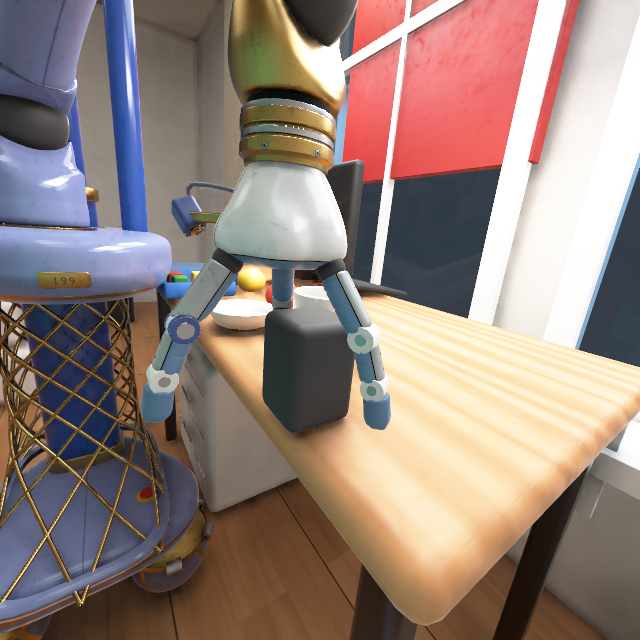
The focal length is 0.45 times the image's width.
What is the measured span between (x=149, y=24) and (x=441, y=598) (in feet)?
14.352

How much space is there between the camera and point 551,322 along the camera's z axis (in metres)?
0.750

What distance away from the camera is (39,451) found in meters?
0.879

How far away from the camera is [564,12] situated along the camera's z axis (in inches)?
26.94

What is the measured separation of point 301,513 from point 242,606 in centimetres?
30.9

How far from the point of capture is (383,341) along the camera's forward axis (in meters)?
0.509

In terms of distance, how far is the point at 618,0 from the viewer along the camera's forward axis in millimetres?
663

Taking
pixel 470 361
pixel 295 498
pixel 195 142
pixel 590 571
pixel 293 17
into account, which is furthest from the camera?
pixel 195 142

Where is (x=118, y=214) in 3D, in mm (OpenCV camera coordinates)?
(-2085, -1092, 3171)

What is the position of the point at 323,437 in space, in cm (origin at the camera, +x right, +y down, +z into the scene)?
(0.3, 9.8, 25.6)

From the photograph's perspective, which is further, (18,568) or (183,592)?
(183,592)

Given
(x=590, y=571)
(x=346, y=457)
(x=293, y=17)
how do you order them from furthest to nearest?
(x=590, y=571)
(x=346, y=457)
(x=293, y=17)

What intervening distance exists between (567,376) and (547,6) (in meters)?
0.864

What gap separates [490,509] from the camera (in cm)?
20.1

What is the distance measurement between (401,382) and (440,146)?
2.943ft

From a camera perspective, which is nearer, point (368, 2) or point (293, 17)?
point (293, 17)

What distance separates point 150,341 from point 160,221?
1663mm

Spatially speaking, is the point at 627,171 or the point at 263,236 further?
the point at 627,171

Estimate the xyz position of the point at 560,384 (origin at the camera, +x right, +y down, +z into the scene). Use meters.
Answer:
(0.315, 0.084, 0.401)

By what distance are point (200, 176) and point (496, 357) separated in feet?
12.396

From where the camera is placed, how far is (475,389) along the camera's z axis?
0.366m

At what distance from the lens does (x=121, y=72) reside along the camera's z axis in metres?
0.609

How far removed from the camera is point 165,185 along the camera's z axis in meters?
3.333
